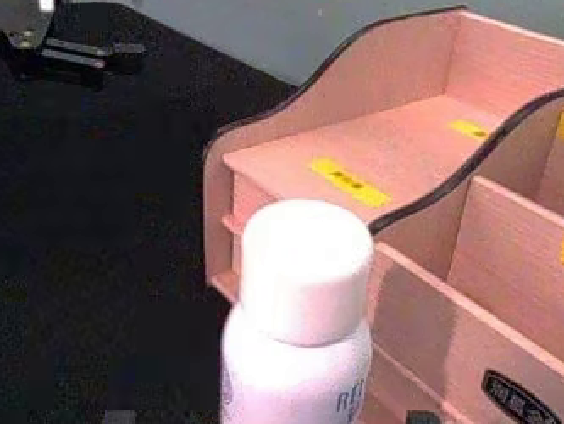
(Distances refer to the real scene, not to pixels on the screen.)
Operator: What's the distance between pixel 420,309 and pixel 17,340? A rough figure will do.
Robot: The distance is about 8 inches.
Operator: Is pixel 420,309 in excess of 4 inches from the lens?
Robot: yes
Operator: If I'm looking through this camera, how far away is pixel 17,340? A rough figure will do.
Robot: Its depth is about 13 inches.
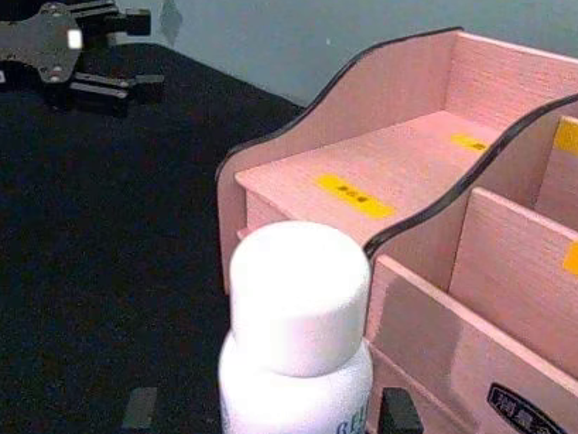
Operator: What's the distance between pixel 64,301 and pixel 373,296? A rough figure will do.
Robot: The distance is about 8 inches.
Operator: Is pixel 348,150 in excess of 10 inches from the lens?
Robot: yes
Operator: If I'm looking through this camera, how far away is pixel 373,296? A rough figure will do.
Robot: Its depth is about 10 inches.
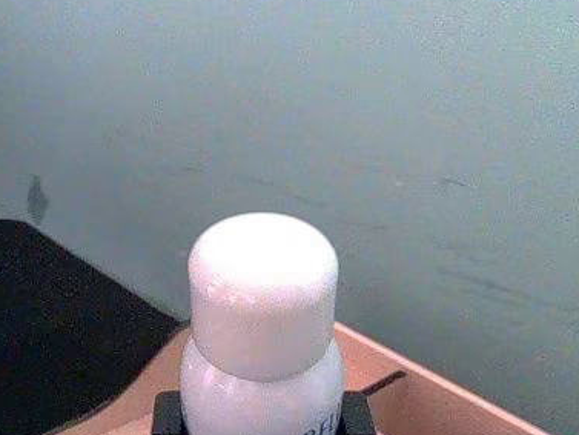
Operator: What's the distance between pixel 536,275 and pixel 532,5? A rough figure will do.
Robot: The distance is about 6 inches.
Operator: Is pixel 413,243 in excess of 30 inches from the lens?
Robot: no
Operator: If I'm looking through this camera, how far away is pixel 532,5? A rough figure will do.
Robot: Its depth is about 14 inches.
